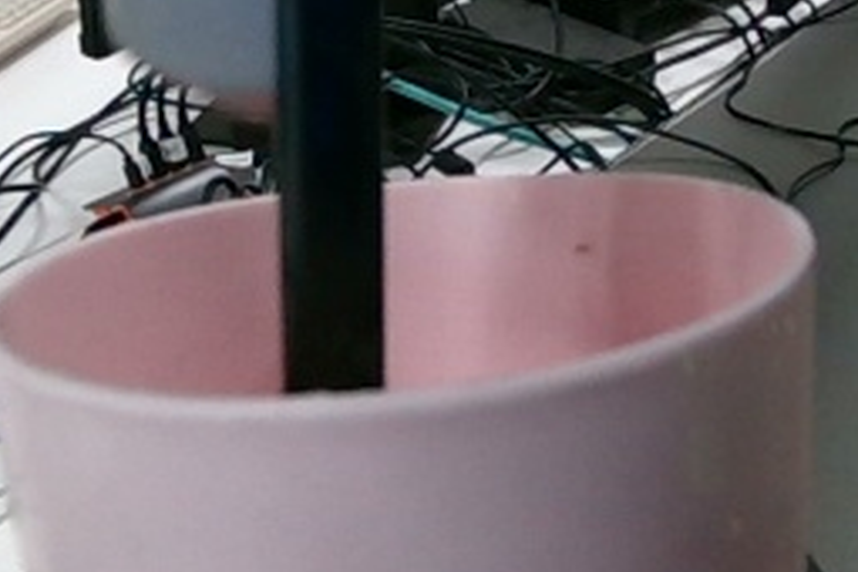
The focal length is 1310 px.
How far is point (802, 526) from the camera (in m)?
0.110
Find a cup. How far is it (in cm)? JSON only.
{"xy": [418, 570], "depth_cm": 8.3}
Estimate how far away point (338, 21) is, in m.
0.102
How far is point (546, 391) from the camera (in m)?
0.084
